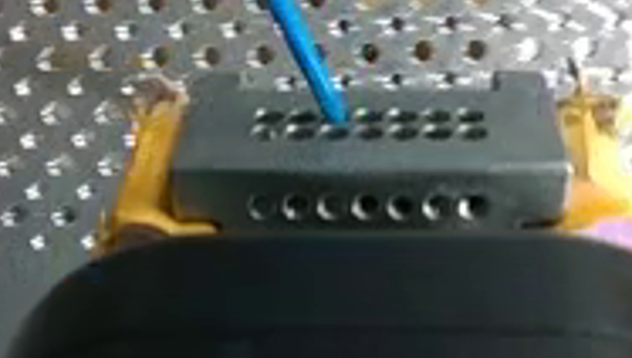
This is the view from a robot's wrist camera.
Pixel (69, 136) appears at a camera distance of 40 centimeters.
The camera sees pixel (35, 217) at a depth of 40 centimeters.
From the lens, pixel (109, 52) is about 39 centimeters away.
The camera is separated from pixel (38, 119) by 40 centimeters.
